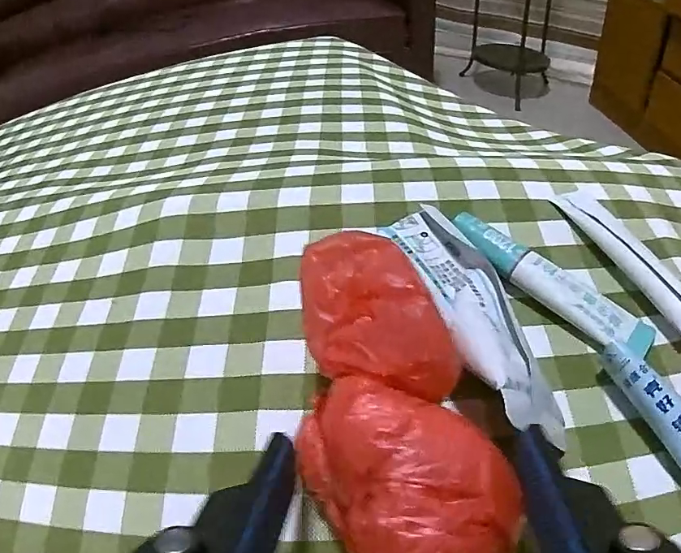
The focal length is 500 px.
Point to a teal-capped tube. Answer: (553,286)
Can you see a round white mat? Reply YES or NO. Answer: NO
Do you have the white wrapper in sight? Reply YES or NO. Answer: YES
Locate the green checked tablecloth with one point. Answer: (33,343)
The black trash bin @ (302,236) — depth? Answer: I don't see the black trash bin anywhere in the frame.
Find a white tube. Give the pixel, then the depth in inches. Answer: (630,270), 6.9 inches
